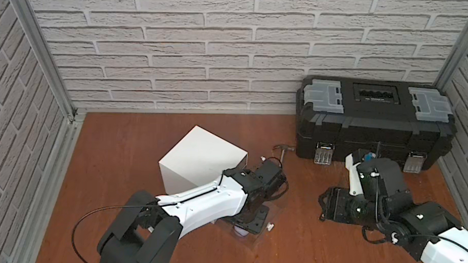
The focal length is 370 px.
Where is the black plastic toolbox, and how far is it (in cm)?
(341, 118), 98.1 cm
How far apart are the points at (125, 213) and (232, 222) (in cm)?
35.1
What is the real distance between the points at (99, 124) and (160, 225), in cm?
79.1
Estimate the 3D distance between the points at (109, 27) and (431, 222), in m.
0.912
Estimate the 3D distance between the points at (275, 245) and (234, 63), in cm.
54.5
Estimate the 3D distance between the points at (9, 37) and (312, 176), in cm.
88.1
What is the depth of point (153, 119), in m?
1.202
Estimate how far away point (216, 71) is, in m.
1.147
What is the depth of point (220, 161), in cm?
92.5
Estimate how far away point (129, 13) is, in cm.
99.8
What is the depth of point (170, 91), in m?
1.202
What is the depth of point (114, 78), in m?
1.163
